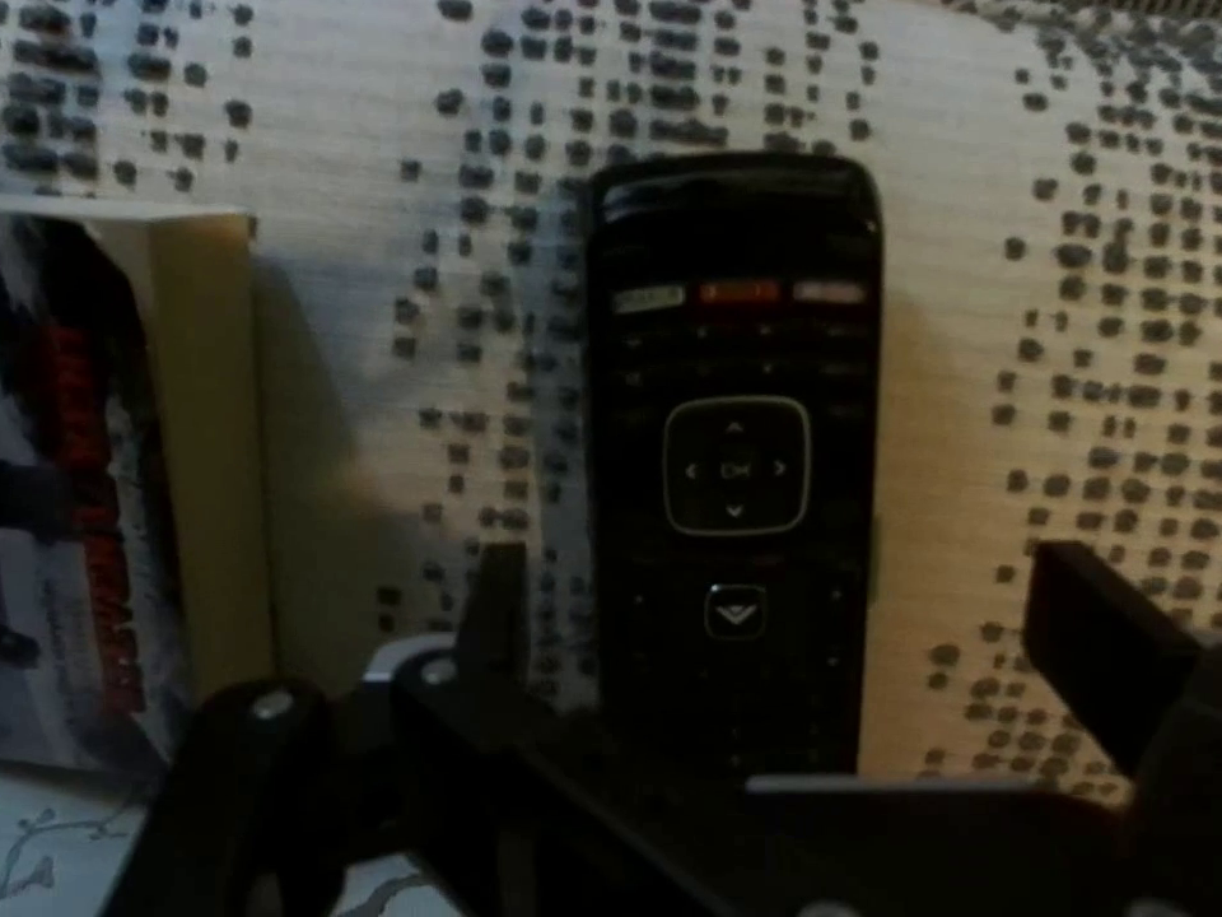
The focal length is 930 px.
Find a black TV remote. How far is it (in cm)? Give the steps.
Pixel: (735, 246)
Edges: (589, 464), (873, 464)
Apparent size = 873 − 589 = 284 px
Real size ≈ 5.2 cm
Distance = focal length × real size ÷ apparent size = 930 × 5.2 ÷ 284 = 17.0 cm
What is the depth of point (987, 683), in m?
0.205
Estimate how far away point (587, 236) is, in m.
0.159
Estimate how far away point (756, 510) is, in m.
0.172
